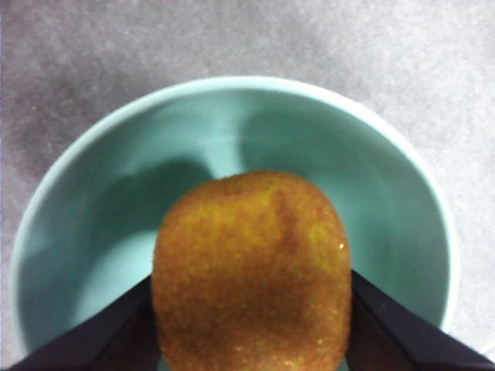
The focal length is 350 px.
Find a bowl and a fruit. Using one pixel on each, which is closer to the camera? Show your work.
Bowl: pixel (98, 205), depth ≈ 12.0 cm
Fruit: pixel (251, 276), depth ≈ 8.2 cm
Comparison: 8.2 < 12.0
Closer to the camera: fruit
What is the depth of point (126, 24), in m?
0.13
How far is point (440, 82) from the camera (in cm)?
14.5
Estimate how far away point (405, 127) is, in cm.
14.8
